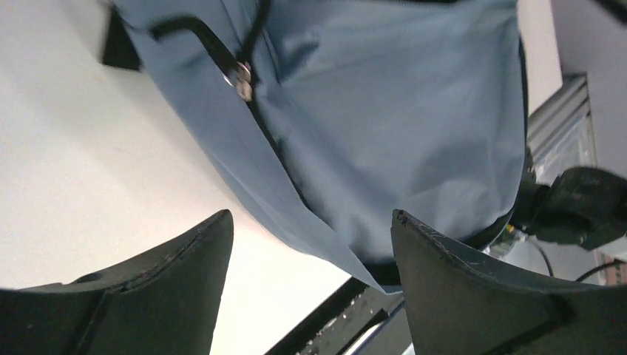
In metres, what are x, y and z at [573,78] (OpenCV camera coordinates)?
(0.457, -0.178, 0.556)

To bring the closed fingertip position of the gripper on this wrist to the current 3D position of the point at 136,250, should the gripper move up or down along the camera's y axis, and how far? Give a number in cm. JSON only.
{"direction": "down", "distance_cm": 3.8}

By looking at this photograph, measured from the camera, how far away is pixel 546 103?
51.0 centimetres

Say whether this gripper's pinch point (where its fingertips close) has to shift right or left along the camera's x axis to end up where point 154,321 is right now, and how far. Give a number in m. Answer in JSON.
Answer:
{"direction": "left", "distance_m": 0.037}

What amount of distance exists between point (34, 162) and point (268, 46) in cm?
17.3

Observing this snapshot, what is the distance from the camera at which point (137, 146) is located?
0.777 ft

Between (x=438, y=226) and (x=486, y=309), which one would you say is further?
(x=438, y=226)

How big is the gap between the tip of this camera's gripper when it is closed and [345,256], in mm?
75

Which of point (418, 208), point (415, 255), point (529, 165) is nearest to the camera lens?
point (415, 255)

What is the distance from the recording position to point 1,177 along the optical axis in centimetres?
20.2

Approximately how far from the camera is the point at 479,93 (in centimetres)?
29.2

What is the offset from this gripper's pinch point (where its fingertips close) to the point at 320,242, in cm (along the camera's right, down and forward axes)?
(0.5, 2.5, 6.4)

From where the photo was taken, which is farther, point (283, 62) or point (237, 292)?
point (237, 292)

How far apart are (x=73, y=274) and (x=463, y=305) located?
0.859ft

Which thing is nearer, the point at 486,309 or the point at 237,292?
the point at 486,309

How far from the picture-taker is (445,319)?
0.288ft

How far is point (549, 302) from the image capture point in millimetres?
48

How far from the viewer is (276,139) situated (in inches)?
7.66

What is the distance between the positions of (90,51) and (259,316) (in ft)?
0.849

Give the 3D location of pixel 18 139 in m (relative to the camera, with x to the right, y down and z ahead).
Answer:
(-0.191, -0.025, 0.203)

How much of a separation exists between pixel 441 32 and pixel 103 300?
281mm

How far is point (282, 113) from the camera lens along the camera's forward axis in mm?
192

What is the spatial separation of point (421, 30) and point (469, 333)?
0.230 m

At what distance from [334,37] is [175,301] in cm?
17.8

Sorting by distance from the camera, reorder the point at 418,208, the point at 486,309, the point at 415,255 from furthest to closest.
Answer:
the point at 418,208 > the point at 415,255 > the point at 486,309

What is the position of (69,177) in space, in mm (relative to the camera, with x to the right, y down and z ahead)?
(-171, -1, 219)

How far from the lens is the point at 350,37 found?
0.210 m
